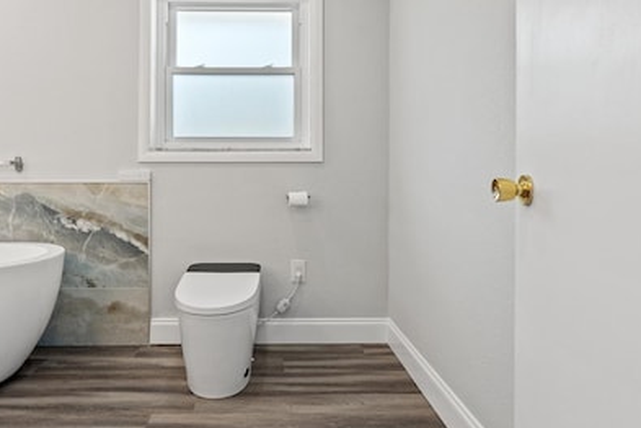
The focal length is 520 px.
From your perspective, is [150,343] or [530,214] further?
[150,343]

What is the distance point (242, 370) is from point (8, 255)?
4.65 feet

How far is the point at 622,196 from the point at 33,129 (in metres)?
2.86

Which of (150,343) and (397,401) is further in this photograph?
(150,343)

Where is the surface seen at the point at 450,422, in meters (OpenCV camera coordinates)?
(0.45, 0.73, 1.97)

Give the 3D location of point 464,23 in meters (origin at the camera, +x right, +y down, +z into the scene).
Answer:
(0.48, -0.64, 1.77)

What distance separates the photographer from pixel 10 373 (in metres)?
2.25

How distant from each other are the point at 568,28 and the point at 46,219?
273 centimetres

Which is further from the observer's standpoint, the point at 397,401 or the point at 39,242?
the point at 39,242

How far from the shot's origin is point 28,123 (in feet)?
8.92

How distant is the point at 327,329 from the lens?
295cm

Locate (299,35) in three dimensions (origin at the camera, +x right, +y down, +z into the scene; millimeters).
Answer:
(-128, -1041, 2985)

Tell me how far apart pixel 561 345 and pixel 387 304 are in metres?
2.21

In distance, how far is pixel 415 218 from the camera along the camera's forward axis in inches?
95.7

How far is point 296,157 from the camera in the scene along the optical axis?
287 cm

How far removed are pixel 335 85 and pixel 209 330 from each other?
4.88ft

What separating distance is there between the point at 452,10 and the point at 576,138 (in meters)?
1.28

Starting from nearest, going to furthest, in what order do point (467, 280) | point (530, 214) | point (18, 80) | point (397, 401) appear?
point (530, 214) < point (467, 280) < point (397, 401) < point (18, 80)

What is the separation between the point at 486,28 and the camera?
1599mm

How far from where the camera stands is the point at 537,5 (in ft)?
2.77

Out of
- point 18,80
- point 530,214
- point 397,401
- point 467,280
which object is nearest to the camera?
point 530,214

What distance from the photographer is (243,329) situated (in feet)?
7.27

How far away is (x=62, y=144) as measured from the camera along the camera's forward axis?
275cm
